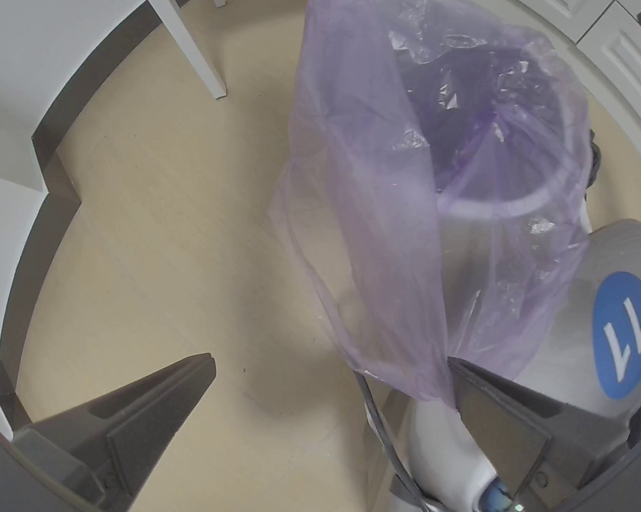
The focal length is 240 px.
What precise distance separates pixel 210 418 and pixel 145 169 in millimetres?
493

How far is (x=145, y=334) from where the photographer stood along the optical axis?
39.0cm

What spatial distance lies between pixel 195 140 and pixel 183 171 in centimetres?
6.5

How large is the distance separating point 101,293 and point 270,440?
44.1 cm

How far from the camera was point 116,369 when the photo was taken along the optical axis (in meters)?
0.388

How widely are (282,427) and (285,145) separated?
1.574 ft

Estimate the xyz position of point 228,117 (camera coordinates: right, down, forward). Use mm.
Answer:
(-178, -262, 405)

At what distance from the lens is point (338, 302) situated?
0.366 meters

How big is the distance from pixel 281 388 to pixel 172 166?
1.457 ft

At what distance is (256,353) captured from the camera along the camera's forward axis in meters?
0.373

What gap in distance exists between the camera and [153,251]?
0.400 metres

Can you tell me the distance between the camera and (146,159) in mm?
416

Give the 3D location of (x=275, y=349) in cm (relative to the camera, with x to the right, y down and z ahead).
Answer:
(-7.2, 14.9, 37.2)

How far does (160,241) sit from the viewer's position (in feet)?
1.314

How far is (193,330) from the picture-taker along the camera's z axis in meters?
0.384

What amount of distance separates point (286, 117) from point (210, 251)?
0.269 meters

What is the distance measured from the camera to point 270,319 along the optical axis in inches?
14.79

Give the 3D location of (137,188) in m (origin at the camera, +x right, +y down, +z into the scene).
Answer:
(-0.373, -0.133, 0.413)
